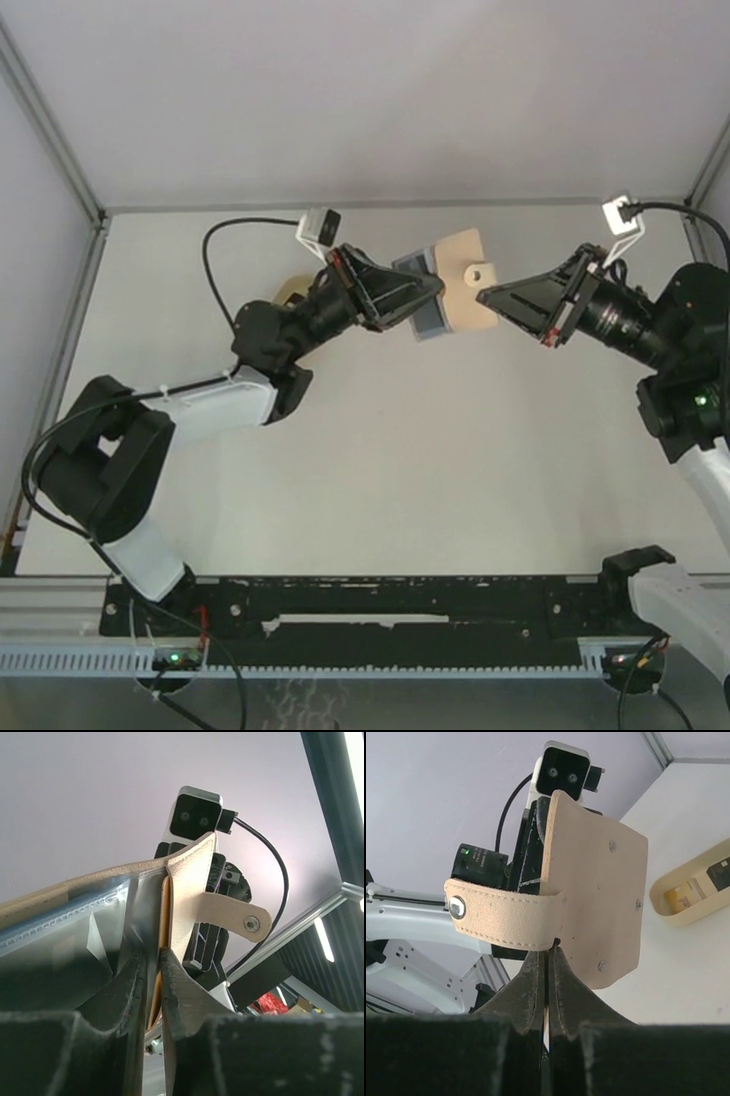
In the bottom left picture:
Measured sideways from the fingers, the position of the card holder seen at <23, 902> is 1.5 in to the left.
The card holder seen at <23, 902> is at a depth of 3.7 in.
